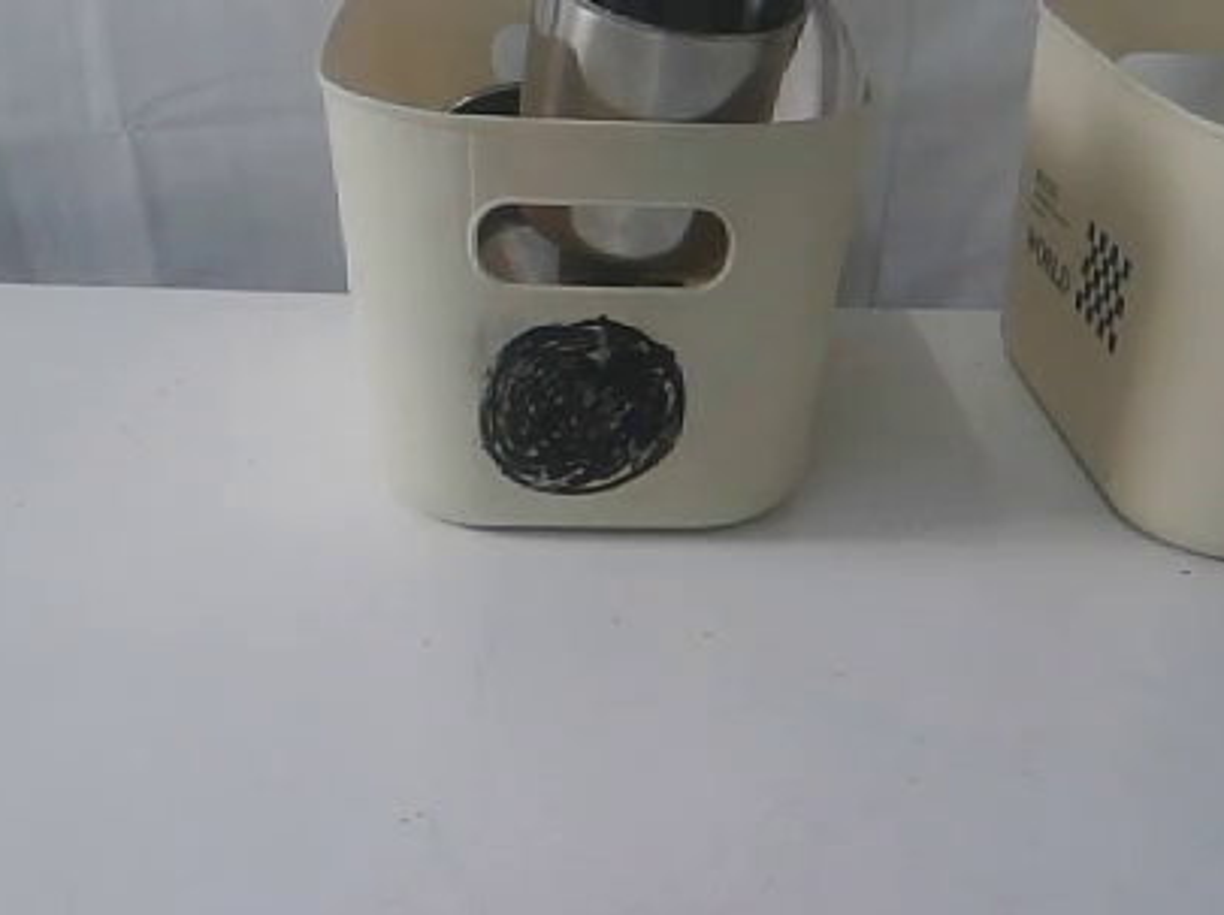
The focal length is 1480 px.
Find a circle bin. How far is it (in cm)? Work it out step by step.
Position in the image: (545, 400)
Edges: (349, 264), (841, 264)
Apparent size = 841 - 349 = 492 px
Real size: about 15.5 cm
Distance from the camera = focal length * real size / apparent size = 1480 * 15.5 / 492 = 46.6 cm
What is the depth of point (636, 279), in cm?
46.4
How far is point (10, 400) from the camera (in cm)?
59.0
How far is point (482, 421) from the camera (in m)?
0.483
